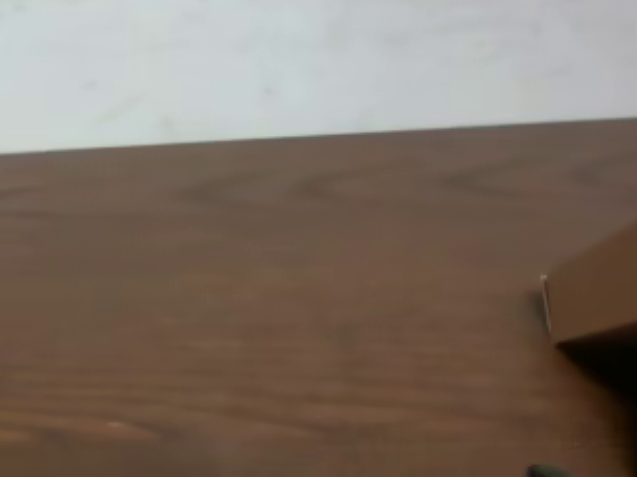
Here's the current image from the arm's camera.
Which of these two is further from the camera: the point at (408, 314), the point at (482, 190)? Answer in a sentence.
The more distant is the point at (482, 190).
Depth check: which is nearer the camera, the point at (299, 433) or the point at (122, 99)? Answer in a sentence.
The point at (299, 433) is closer.
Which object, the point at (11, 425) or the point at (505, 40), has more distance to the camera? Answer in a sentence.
The point at (505, 40), it's more distant.
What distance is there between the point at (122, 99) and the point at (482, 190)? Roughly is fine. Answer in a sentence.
My estimate is 30 cm.
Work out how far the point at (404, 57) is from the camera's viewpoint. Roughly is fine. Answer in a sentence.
I'd estimate 59 cm.
